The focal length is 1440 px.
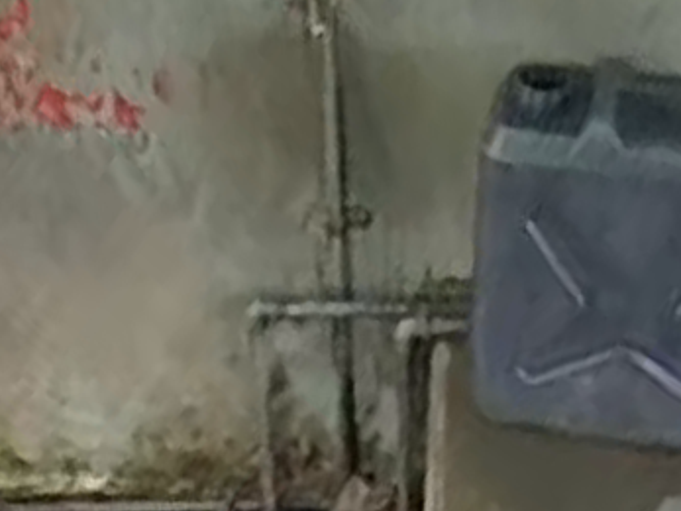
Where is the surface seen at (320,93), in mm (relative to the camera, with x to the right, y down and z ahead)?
(-22, -178, 1588)

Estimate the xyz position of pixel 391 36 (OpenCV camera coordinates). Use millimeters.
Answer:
(54, -234, 1552)

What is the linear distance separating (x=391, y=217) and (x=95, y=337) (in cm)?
41.6

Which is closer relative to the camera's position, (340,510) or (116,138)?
(116,138)

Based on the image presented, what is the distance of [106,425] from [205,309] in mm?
238

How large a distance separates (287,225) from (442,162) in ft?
0.649

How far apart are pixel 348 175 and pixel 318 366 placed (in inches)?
10.59

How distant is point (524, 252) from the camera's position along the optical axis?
144.2 centimetres

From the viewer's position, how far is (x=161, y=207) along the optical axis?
1.692 meters

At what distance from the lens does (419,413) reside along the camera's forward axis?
1788 mm

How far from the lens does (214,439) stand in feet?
6.170

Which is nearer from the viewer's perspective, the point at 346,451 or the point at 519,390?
the point at 519,390

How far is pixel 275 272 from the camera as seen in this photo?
1.728 m

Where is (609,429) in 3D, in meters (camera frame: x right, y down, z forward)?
(0.285, 0.185, 1.538)

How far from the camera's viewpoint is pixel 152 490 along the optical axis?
194.6 centimetres

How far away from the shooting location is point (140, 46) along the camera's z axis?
5.132 ft

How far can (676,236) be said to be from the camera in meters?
1.377

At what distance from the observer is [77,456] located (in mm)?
1916

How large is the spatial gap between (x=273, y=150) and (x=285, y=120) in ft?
0.135

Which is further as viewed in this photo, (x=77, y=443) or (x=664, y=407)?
(x=77, y=443)

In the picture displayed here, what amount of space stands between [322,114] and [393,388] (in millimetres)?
378
